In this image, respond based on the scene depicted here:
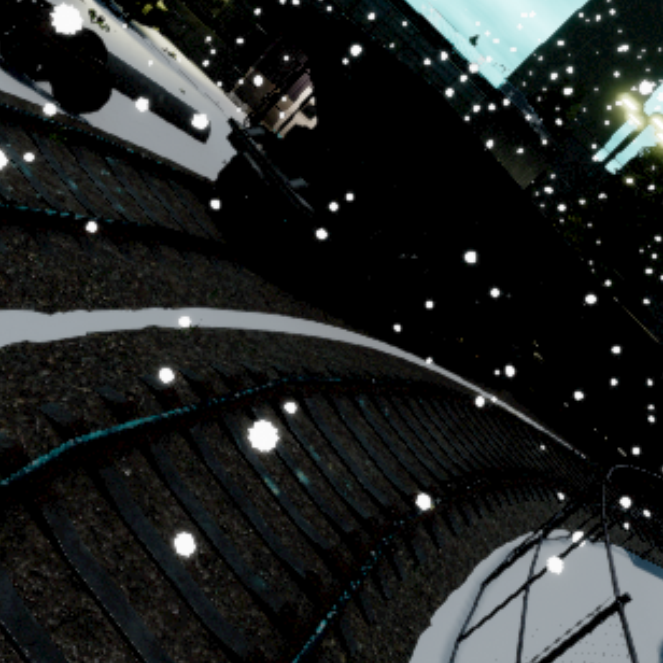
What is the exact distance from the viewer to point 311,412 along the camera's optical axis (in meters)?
9.23

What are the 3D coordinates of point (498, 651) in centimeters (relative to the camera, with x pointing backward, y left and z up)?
(-887, -188, -359)

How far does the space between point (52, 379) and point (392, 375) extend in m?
8.85

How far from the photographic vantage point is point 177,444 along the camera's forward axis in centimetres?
645

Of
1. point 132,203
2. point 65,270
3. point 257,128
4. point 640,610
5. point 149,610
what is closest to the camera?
point 149,610

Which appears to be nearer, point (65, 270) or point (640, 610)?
point (65, 270)

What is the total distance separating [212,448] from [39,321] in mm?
2039

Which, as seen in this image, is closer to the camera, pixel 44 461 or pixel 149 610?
pixel 44 461

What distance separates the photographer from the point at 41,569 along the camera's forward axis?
438 centimetres

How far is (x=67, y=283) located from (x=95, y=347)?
892mm

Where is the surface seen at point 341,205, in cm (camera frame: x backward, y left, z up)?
(-1235, -14, 234)

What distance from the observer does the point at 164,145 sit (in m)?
14.2

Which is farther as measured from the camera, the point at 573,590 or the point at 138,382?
the point at 573,590

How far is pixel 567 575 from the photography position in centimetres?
1331

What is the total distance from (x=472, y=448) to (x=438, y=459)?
2.60 m

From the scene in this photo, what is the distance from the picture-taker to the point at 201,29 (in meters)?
26.6

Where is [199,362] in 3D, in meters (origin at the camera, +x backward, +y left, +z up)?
(-7.95, 1.54, -0.31)

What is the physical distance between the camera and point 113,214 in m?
9.06

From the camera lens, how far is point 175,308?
8738mm

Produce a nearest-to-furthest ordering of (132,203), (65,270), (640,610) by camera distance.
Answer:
(65,270), (132,203), (640,610)

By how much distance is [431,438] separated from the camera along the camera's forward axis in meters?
12.8

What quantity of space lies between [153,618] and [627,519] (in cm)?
1856

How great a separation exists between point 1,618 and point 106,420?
210 centimetres
